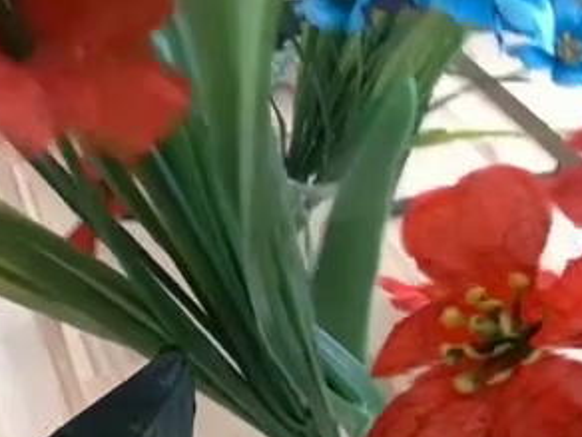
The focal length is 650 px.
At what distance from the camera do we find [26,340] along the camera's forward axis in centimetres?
37.0

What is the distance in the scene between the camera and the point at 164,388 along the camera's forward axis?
0.086m

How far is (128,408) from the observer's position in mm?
79

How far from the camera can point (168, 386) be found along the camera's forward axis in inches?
3.42

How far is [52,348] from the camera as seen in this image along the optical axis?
37.0 centimetres

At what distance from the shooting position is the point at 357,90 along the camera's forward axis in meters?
0.256

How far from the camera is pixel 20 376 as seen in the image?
0.353 meters

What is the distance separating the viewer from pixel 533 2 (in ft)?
0.417

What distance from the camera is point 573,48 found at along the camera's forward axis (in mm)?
223
